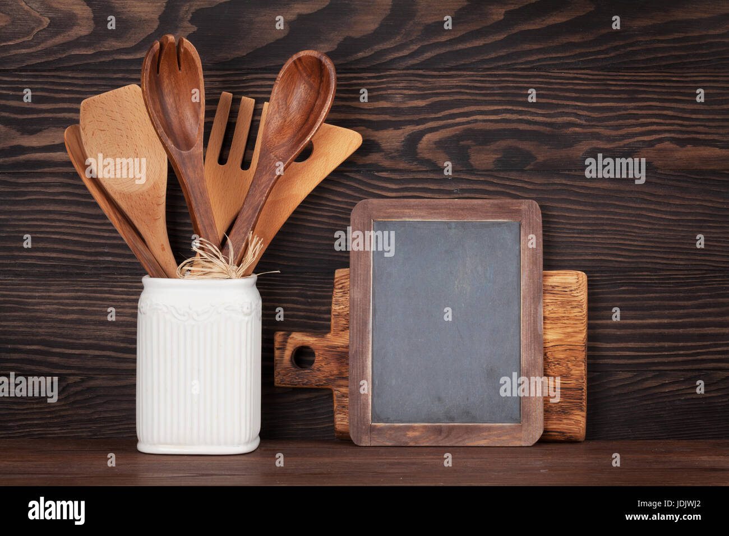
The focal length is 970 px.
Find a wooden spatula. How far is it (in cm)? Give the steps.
Position in the image: (126, 154)
Edge pixels: (106, 92), (170, 276)
Size in the image = sqrt((170 - 106)^2 + (276 - 92)^2) = 195 px
Real size: about 18.8 cm
Depth = focal length * real size / size in the image = 970 * 18.8 / 195 = 93.5 cm
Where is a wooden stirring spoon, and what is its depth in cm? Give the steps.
Position in the image: (284, 133)
Edge pixels: (234, 258), (319, 52)
Size in the image = sqrt((319 - 234)^2 + (258 - 52)^2) = 223 px
Real size: about 21.4 cm
Depth = focal length * real size / size in the image = 970 * 21.4 / 223 = 93.1 cm
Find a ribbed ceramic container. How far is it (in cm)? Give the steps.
Position in the image: (199, 366)
Edge pixels: (196, 453), (201, 280)
Size in the image = sqrt((201 - 196)^2 + (453 - 280)^2) = 173 px
Real size: about 16.2 cm
Depth = focal length * real size / size in the image = 970 * 16.2 / 173 = 90.8 cm
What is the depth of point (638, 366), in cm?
97.5
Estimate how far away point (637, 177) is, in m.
0.973
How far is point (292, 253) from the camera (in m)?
0.977
